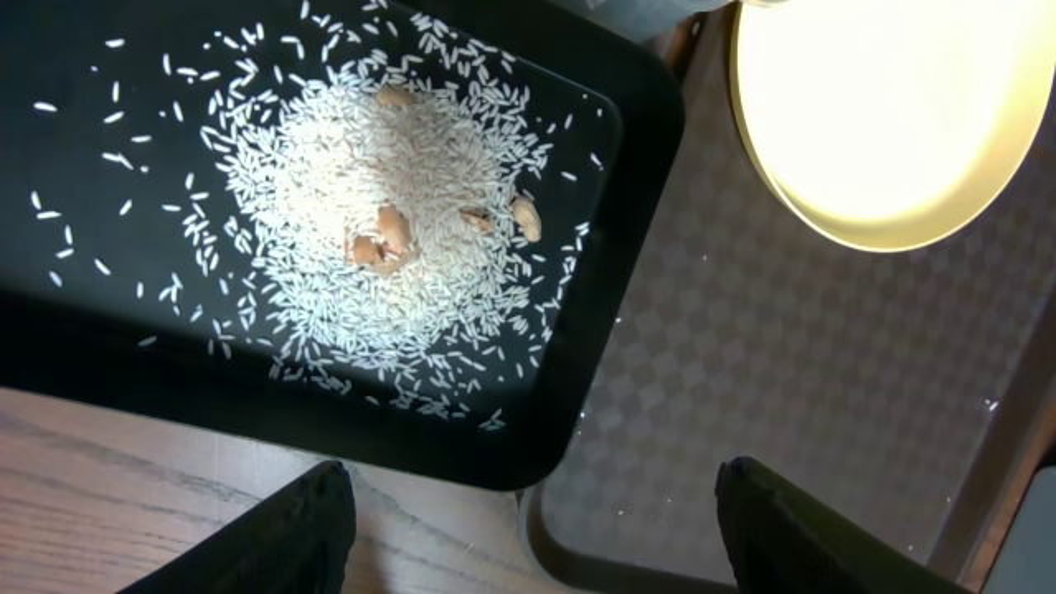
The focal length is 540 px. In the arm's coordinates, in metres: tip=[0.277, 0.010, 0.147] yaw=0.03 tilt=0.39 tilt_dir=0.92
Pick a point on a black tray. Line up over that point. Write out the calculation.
Black tray: at (78, 324)
Spot straight below the gripper: (444, 320)
Gap right in the image: about -0.145 m
Gap up in the image: about 0.004 m
Image right, in the arm's axes = (cos(yaw), sin(yaw)) = (cos(0.03), sin(0.03)) = (1.000, 0.030)
Image up, in the arm's axes = (-sin(yaw), cos(yaw)) = (-0.030, 1.000)
Move = gap right * image right + gap up * image up = -0.145 * (1.000, 0.030) + 0.004 * (-0.030, 1.000) = (-0.145, 0.000) m
Goal = tip + move = (0.277, 0.010) + (-0.145, 0.000) = (0.132, 0.010) m
Distance to move = sqrt((-0.145)^2 + 0.000^2) = 0.145 m
Lined up already (within 0.02 m)? 0.145 >= 0.02, so no
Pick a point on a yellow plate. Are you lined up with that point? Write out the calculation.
Yellow plate: at (888, 88)
Spot straight below the gripper: (444, 320)
Gap right in the image: about 0.230 m
Gap up in the image: about 0.114 m
Image right, in the arm's axes = (cos(yaw), sin(yaw)) = (cos(0.03), sin(0.03)) = (1.000, 0.030)
Image up, in the arm's axes = (-sin(yaw), cos(yaw)) = (-0.030, 1.000)
Move = gap right * image right + gap up * image up = 0.230 * (1.000, 0.030) + 0.114 * (-0.030, 1.000) = (0.227, 0.121) m
Goal = tip + move = (0.277, 0.010) + (0.227, 0.121) = (0.504, 0.131) m
Distance to move = sqrt(0.227^2 + 0.121^2) = 0.257 m
Lined up (within 0.02 m)? 0.257 >= 0.02, so no
